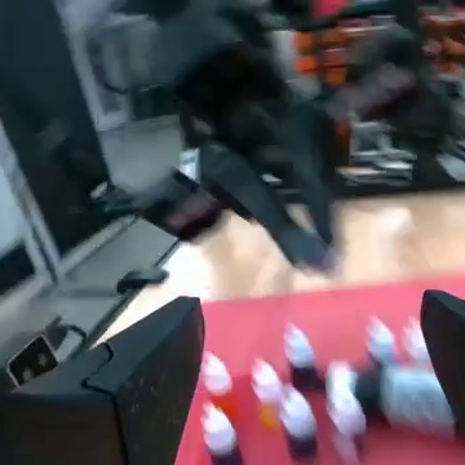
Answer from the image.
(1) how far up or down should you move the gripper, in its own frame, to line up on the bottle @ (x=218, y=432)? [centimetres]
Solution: down by 13.4
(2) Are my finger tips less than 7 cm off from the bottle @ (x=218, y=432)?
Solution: no
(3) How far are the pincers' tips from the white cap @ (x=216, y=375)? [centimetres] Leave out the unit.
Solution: 19.5
